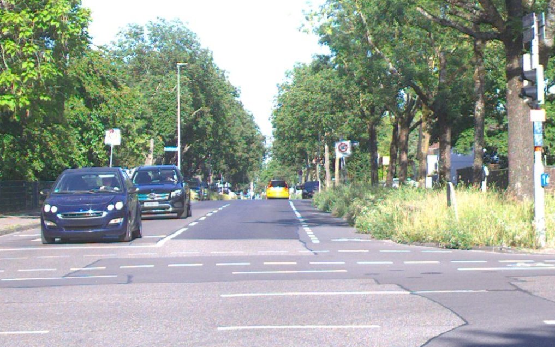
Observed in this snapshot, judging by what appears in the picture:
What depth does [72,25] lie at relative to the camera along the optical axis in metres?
53.4

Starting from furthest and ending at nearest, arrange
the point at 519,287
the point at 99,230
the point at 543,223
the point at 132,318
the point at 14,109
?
the point at 14,109, the point at 99,230, the point at 543,223, the point at 519,287, the point at 132,318

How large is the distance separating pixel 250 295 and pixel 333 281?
6.75ft

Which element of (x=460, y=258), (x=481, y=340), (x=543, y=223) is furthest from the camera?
(x=543, y=223)

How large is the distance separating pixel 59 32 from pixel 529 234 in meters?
24.7

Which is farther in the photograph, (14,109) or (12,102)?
(14,109)

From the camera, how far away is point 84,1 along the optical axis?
50803 mm

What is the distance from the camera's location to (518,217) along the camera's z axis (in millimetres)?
30972

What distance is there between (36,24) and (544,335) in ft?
123

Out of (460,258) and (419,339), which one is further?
(460,258)

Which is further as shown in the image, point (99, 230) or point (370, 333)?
point (99, 230)

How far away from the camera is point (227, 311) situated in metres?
18.5

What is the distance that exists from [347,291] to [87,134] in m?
45.2

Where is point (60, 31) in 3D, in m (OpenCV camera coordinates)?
(-6.09, -3.98, 52.67)

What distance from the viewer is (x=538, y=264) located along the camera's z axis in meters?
26.0

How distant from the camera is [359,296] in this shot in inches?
794

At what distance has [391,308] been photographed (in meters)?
18.6

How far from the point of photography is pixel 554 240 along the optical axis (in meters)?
30.6

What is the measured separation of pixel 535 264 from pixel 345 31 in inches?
1833

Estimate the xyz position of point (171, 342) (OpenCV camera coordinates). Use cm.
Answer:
(-87, 138, 1538)

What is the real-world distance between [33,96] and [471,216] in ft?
71.3

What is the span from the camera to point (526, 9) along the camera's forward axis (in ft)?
121

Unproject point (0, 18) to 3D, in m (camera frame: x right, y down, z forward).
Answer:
(-7.80, -4.33, 52.66)
